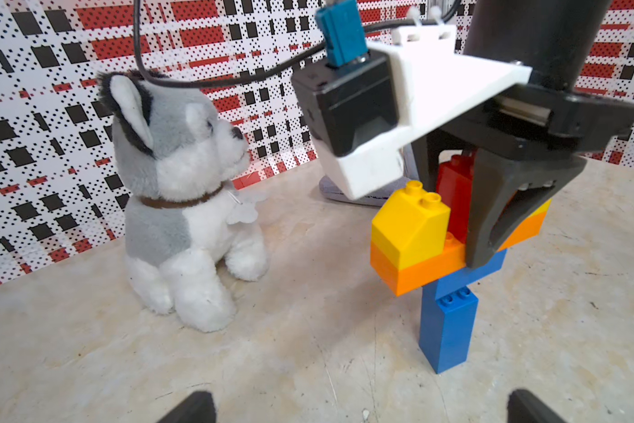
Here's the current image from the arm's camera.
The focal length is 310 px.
If a lamp at the camera lit two equally pale objects, which would get more light, the plush husky or the yellow brick at [408, 226]?
the yellow brick
Turn the picture a full 360 degrees. Is the yellow brick at [408, 226] now to the right or left of the plush husky?
right
To stretch a string straight from the camera to one object, which needs the shorter string, the yellow brick at [408, 226] or the plush husky?
the yellow brick
Relative to the plush husky, is the camera's pointing error a leftward one?
no
In pixel coordinates with the origin at the top-left and y increasing downward, which has the smaller y value: the plush husky or the yellow brick at [408, 226]?
the plush husky
